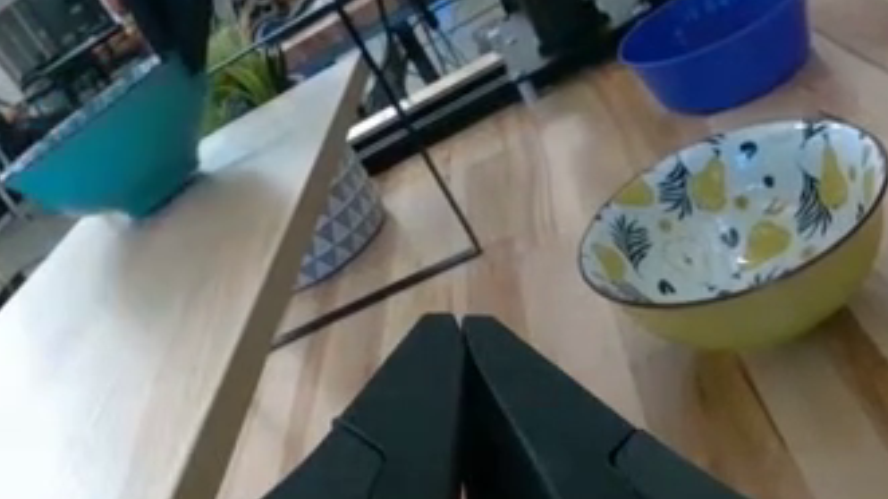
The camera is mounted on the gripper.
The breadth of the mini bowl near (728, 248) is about 11.7 centimetres.
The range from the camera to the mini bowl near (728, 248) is 38.2 centimetres.
